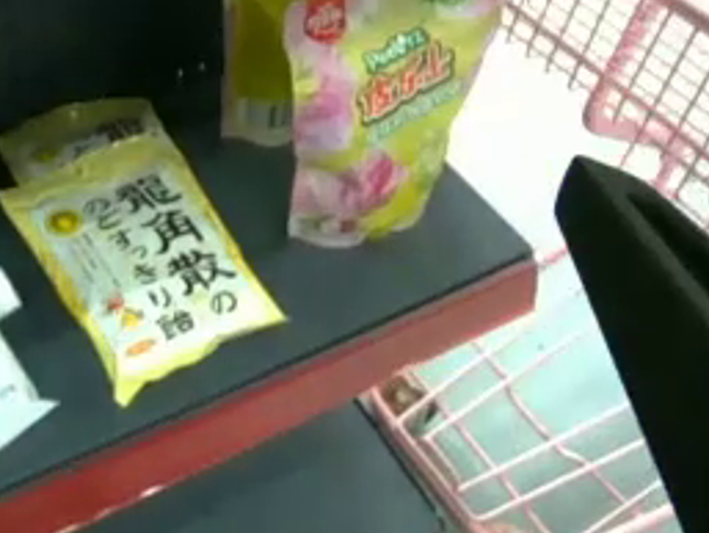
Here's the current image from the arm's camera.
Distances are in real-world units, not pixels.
As the crow flies, the spot at (x=691, y=451) to the spot at (x=266, y=197) is 61.0 cm.
From where the picture was taken, the spot at (x=335, y=299) is about 66.4 cm away.
Between the spot at (x=691, y=451) and the spot at (x=266, y=197), the lens is nearest to the spot at (x=691, y=451).
Between the spot at (x=64, y=330) and the spot at (x=202, y=169), the one more in the foreground is the spot at (x=64, y=330).
The z-distance from the camera to the spot at (x=62, y=4) is 64.2 cm.
